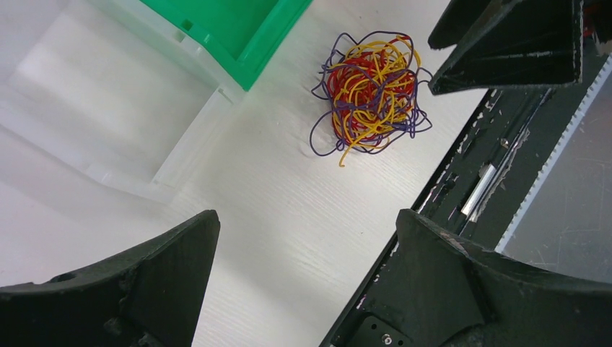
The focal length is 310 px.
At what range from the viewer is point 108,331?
68mm

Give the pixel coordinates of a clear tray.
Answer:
[180, 144]

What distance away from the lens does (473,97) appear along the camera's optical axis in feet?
1.205

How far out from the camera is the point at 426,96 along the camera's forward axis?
0.354 meters

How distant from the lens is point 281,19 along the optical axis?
276 millimetres

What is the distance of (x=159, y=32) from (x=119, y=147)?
0.400 ft

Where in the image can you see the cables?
(372, 94)

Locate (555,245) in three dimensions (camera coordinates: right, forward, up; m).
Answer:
(0.317, 0.400, -0.092)

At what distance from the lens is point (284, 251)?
0.325 meters

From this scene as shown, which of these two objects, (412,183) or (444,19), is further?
(412,183)

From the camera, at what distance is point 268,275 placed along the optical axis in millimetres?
322

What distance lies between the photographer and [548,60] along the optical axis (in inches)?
6.48

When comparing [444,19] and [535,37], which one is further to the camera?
[444,19]

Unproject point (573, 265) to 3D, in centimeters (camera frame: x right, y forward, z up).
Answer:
(34.7, 40.7, -12.0)

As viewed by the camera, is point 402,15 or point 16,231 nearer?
point 16,231

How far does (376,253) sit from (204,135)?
8.65 inches

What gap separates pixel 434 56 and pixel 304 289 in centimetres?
29.6

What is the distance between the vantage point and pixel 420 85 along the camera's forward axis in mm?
351

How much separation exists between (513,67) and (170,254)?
0.649 feet
